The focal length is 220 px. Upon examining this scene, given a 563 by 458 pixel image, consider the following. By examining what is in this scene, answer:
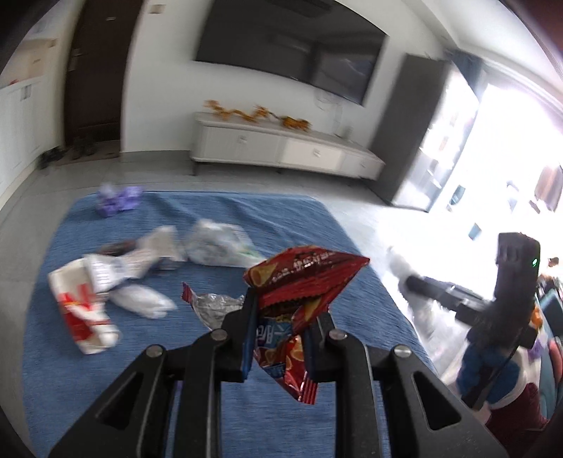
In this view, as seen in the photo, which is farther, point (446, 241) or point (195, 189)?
point (446, 241)

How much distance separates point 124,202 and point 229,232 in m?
0.219

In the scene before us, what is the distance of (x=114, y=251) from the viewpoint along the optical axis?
252 millimetres

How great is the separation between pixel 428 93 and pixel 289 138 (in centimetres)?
148.1

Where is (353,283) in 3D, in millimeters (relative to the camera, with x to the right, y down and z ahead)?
(130, 81, 356)

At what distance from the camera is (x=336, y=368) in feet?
0.218

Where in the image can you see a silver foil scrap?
[215, 305]

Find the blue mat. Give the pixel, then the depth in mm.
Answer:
(317,218), 483 mm

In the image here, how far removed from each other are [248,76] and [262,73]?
0.113 meters

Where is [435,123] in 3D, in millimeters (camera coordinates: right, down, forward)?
(1465, -1062, 1413)

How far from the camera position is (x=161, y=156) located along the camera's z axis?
1.472 meters

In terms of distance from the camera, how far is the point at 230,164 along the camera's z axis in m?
1.690

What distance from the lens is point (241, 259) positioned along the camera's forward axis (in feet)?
1.024

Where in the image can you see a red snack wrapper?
(303,278)

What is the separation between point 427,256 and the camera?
151.7cm

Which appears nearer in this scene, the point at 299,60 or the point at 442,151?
the point at 299,60

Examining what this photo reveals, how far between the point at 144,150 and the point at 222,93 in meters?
0.747

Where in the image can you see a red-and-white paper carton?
[83, 307]

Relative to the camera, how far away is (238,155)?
4.765ft

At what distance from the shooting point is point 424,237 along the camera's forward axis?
1.789 m

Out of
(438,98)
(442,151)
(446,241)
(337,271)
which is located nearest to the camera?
(337,271)
